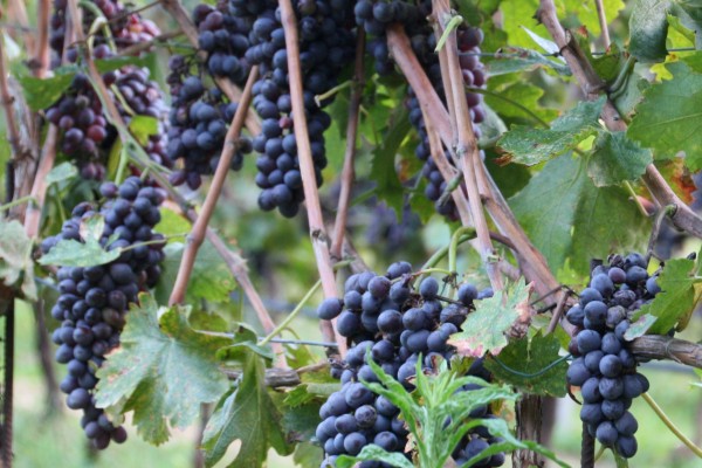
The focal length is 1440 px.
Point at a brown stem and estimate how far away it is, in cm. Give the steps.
Pixel: (495, 195)
Edges: (387, 29), (553, 301)
Size in the image = sqrt((553 - 387)^2 + (301 - 29)^2) = 319 px
Actual size ≈ 22.2 cm
Depth = focal length * actual size / size in the image = 1440 * 22.2 / 319 = 100.2 cm
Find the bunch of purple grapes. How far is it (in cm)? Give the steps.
Pixel: (104, 294)
Edges: (85, 434), (130, 177)
Size in the image = sqrt((130 - 85)^2 + (434 - 177)^2) = 261 px
Actual size ≈ 21.9 cm
Depth = focal length * actual size / size in the image = 1440 * 21.9 / 261 = 120.8 cm
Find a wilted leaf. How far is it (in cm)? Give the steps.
Pixel: (162, 370)
Edges: (151, 442), (171, 308)
Size in the image = sqrt((171 - 151)^2 + (442 - 308)^2) = 135 px
Actual size ≈ 10.2 cm
Depth = focal length * actual size / size in the image = 1440 * 10.2 / 135 = 108.8 cm
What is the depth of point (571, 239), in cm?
111.5
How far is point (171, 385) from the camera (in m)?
1.066
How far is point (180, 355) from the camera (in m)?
1.078
